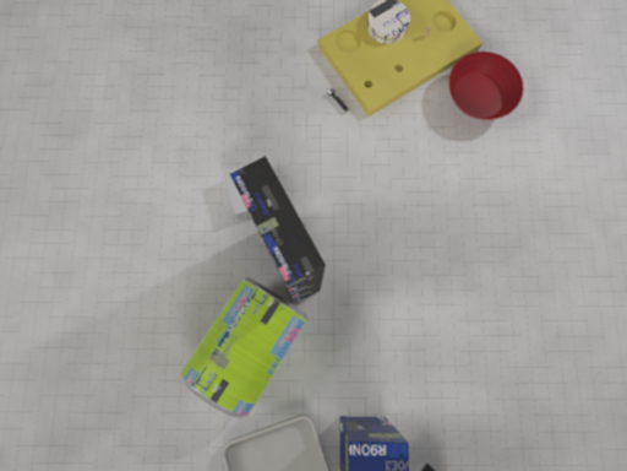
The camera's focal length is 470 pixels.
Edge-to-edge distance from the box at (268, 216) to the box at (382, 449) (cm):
11.9 centimeters
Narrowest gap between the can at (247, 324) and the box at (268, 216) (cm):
0.5 centimeters
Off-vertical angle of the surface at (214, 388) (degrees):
88 degrees
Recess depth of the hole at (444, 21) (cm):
0.6 centimeters
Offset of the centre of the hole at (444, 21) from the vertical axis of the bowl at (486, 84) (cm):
9.6 centimeters
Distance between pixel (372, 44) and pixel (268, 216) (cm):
31.5 centimeters
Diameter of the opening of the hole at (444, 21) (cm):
2.8 centimeters
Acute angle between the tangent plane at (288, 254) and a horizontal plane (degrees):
0 degrees
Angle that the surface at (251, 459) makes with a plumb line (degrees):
90 degrees
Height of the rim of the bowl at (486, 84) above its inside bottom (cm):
2.2 centimeters
